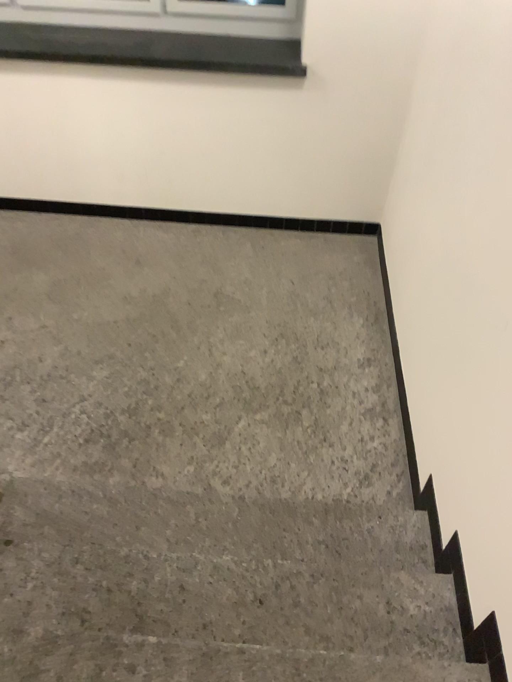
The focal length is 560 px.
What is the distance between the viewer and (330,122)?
3.06m

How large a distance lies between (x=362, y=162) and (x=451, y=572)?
2239 mm

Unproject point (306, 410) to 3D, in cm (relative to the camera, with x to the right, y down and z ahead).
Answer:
(24, 35, 260)

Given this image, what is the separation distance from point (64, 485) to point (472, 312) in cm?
162

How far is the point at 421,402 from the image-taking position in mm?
2299

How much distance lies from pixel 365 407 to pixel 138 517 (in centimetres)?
115

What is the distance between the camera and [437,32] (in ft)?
7.81

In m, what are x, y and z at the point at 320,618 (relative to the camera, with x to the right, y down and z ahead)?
(0.19, 0.81, 1.61)

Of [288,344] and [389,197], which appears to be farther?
[389,197]

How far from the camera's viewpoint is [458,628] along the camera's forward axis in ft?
5.30

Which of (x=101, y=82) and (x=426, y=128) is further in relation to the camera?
(x=101, y=82)

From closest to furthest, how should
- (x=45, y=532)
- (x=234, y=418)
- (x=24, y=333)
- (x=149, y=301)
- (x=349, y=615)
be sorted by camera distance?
(x=349, y=615)
(x=45, y=532)
(x=234, y=418)
(x=24, y=333)
(x=149, y=301)

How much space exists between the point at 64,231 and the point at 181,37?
4.36 ft

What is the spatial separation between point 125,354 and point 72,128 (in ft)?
4.52

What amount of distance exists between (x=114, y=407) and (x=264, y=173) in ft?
5.33

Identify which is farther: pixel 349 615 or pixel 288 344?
pixel 288 344

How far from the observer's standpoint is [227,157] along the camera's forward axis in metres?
3.24

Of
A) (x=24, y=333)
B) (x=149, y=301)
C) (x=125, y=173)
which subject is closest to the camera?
(x=24, y=333)

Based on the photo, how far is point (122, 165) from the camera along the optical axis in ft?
10.9

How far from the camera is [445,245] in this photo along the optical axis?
6.80 ft

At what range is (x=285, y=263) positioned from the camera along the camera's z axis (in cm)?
334

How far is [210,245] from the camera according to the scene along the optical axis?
3.44 meters

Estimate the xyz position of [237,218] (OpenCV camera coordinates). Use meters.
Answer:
(-0.11, -0.73, 3.54)
